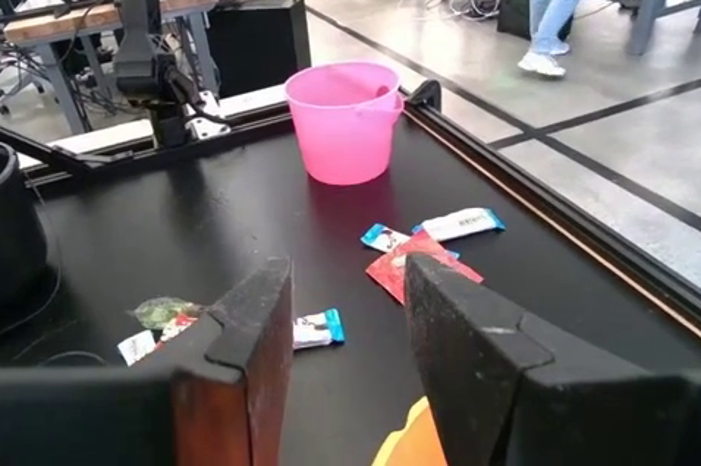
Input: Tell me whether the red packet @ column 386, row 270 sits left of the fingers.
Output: nope
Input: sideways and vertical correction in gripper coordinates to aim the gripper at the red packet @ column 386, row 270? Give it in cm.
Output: Right 7.1 centimetres, down 17.6 centimetres.
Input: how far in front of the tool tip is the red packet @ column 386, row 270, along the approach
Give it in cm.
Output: Approximately 31.8 centimetres.
